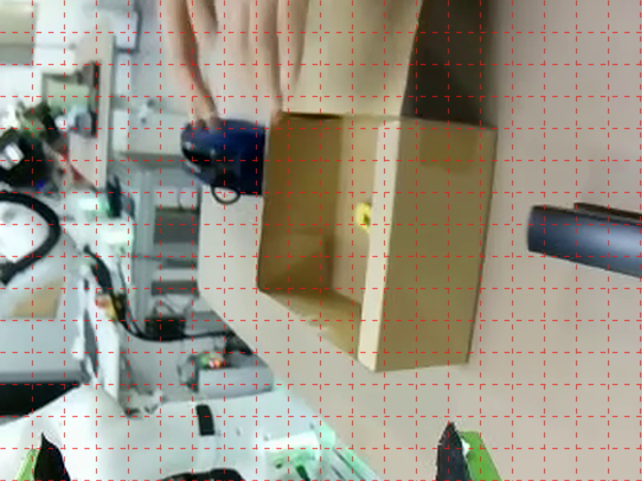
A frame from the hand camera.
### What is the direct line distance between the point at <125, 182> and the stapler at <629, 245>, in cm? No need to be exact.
239

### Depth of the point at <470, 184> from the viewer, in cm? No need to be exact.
50

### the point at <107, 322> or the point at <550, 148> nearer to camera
point at <550, 148>

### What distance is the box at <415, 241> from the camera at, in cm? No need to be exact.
48

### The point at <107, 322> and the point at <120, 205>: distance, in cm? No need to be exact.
46

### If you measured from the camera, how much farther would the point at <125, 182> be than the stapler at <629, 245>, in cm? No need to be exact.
220

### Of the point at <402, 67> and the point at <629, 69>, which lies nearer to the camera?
point at <629, 69>

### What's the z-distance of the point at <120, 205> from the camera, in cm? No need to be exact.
258

